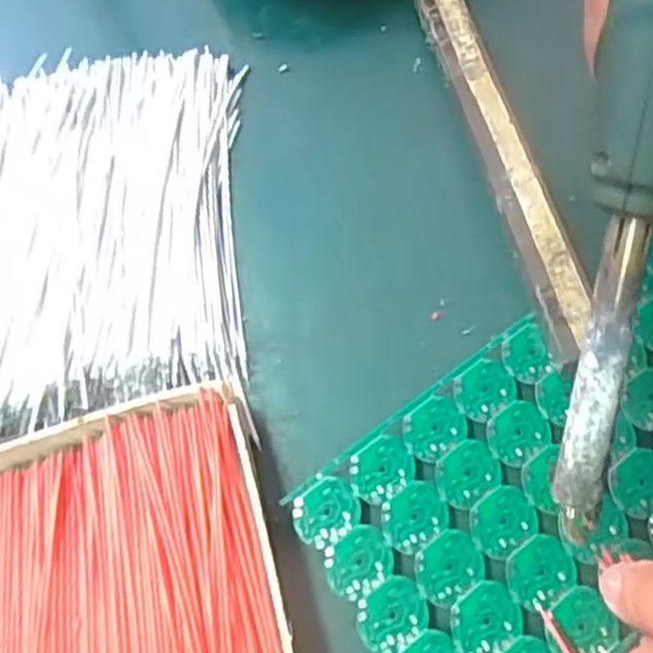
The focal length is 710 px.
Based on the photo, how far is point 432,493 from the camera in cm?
24.4

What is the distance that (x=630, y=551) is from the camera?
0.23 metres

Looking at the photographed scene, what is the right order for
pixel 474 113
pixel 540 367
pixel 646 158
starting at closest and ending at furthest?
1. pixel 646 158
2. pixel 540 367
3. pixel 474 113

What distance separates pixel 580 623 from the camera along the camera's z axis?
0.735ft

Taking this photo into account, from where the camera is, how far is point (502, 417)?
0.812 ft

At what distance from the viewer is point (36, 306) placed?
282 millimetres

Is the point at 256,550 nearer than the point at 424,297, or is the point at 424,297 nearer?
the point at 256,550

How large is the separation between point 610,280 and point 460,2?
0.573 ft

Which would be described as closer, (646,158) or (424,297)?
(646,158)

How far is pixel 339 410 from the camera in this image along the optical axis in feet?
0.88

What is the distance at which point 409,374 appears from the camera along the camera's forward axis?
0.881 ft

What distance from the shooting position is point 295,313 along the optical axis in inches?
11.02

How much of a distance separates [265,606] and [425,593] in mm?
49

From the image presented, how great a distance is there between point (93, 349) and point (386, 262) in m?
0.11

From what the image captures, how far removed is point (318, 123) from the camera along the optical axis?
1.010ft

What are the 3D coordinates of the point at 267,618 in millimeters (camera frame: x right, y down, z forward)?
(-16, 86, 236)

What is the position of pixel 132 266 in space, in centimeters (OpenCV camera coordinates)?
(-7.2, -2.4, 28.4)

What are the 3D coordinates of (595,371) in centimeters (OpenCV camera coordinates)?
(7.4, 1.2, 19.2)

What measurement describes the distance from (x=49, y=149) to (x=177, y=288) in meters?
0.09

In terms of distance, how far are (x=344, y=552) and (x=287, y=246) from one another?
11.5cm

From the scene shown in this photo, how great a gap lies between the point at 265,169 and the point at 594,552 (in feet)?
0.64

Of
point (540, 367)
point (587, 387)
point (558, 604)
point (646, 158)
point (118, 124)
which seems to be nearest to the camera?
point (646, 158)

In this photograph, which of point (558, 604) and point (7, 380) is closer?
point (558, 604)
